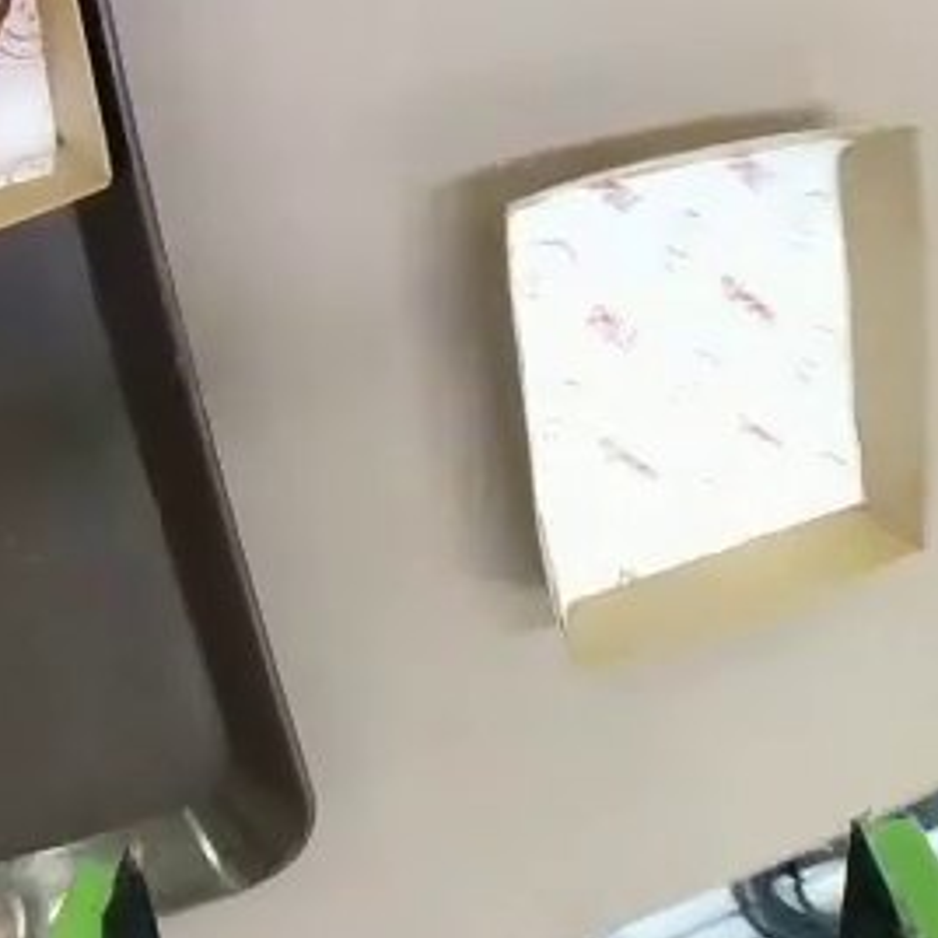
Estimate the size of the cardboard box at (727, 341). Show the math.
Actual size ≈ 14.7 cm
Edge pixels: (705, 152), (761, 621)
Size in the image = √((761 - 705)² + (621 - 152)²) = 472 px
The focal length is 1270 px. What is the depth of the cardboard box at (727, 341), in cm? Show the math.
Depth = focal length × actual size / size in the image = 1270 × 14.7 / 472 = 39.6 cm
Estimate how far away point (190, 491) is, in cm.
31.9
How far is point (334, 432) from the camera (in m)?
0.345
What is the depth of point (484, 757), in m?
0.401
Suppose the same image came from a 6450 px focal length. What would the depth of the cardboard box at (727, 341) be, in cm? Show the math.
Depth = focal length × actual size / size in the image = 6450 × 14.7 / 472 = 200.9 cm
